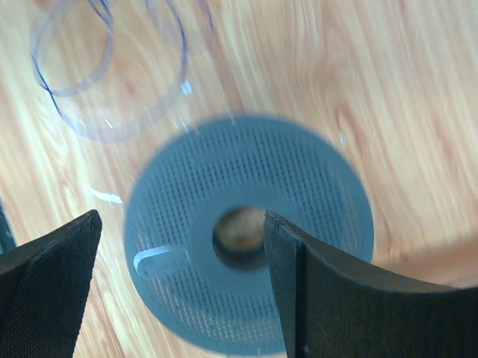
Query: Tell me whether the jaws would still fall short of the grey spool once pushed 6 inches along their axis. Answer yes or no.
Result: No.
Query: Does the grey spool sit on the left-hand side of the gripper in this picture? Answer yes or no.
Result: No.
